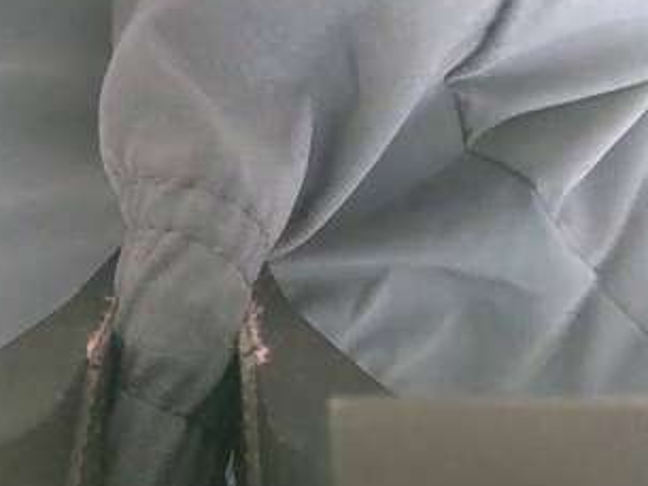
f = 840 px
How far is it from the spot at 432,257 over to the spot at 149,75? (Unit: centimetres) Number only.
10

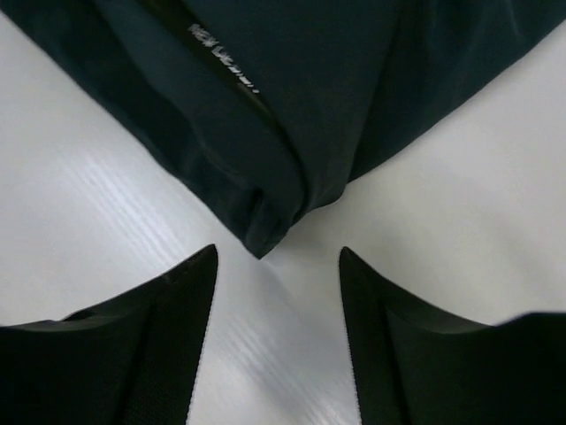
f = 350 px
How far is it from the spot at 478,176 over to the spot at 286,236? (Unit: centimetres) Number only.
11

